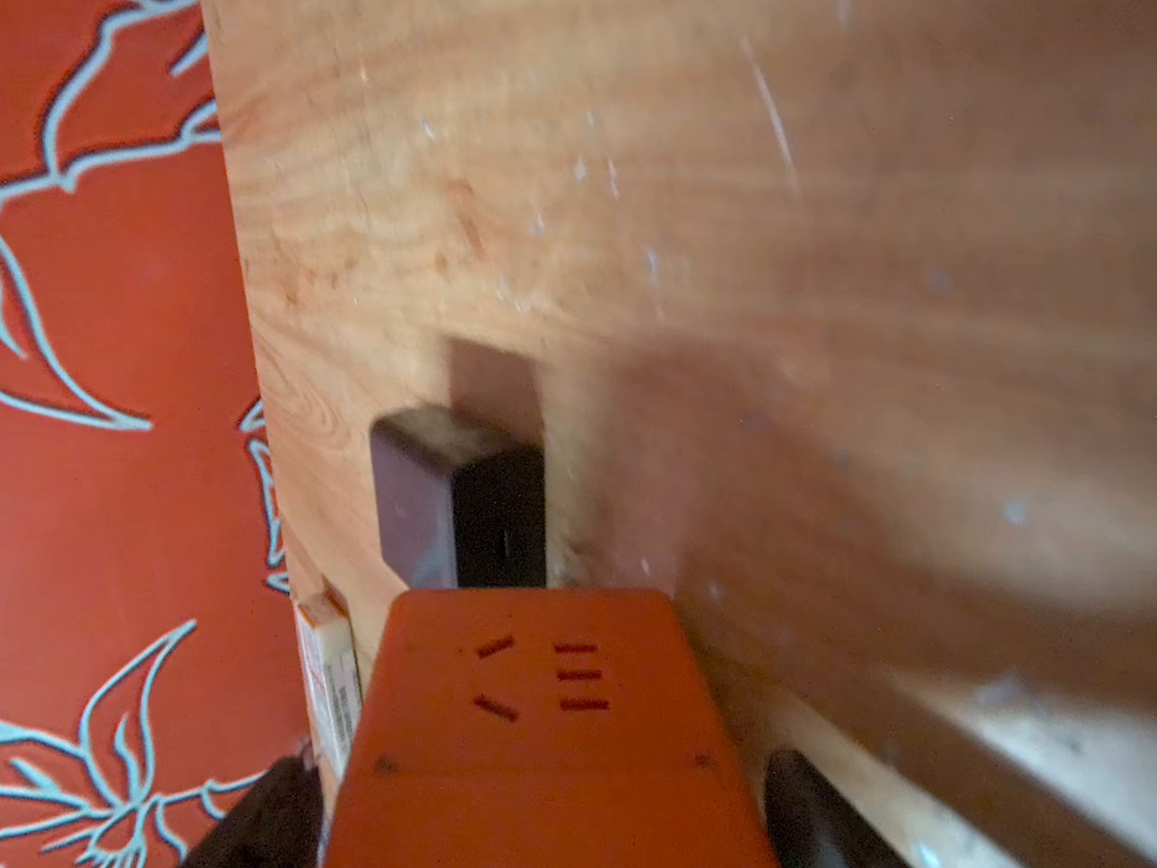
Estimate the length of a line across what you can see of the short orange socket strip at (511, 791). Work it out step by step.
True span ≈ 5.4 cm
Edge pixels: (340, 791), (748, 791)
Span in pixels = 748 - 340 = 408 px
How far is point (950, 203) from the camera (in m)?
0.073
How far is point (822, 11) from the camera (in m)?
0.081
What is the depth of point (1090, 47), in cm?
6.1
